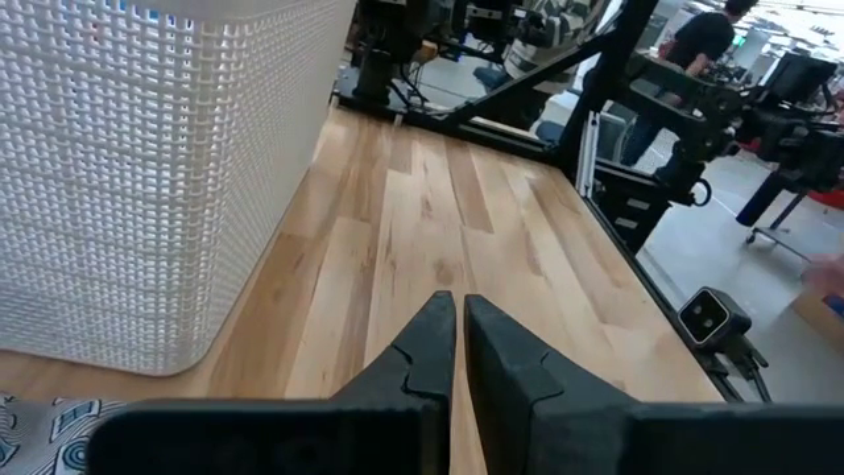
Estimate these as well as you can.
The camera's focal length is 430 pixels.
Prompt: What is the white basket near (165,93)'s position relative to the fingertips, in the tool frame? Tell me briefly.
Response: Looks like 3.9 inches left, 2.1 inches up and 2.2 inches forward.

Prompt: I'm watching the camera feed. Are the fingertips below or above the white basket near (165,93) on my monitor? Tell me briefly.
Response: In the picture, the fingertips are below the white basket near (165,93).

